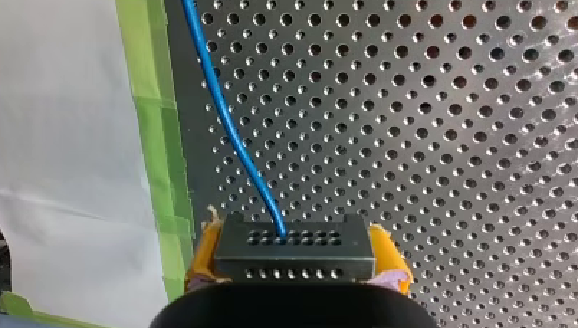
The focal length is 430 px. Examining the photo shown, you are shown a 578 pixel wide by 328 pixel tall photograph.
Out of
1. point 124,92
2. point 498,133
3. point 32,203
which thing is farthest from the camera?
point 32,203

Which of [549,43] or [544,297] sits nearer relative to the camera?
[549,43]

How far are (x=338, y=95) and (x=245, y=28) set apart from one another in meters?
0.084

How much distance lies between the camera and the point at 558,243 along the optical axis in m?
0.343

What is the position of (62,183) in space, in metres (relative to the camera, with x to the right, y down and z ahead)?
(-0.247, 0.021, 0.474)

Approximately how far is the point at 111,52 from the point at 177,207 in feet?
0.511

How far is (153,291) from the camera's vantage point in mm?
512

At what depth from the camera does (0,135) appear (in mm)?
464

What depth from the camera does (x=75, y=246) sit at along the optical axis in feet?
1.716

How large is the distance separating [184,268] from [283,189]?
0.170 m

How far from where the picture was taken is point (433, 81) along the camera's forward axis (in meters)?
0.307

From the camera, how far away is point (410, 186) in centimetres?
35.0

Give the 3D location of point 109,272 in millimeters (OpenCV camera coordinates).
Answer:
(-217, 131, 521)

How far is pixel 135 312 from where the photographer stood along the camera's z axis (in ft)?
1.797

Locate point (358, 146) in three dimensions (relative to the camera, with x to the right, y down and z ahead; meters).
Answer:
(0.055, -0.014, 0.345)

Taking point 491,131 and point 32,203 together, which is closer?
point 491,131

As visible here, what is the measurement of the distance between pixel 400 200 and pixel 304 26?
0.525 ft

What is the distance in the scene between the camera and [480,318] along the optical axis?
40.2 centimetres

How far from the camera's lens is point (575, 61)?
27.6 centimetres

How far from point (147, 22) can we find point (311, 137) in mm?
154

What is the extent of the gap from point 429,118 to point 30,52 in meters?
0.344

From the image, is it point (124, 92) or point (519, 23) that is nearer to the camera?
point (519, 23)

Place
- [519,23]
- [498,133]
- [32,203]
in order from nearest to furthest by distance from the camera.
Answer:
[519,23]
[498,133]
[32,203]
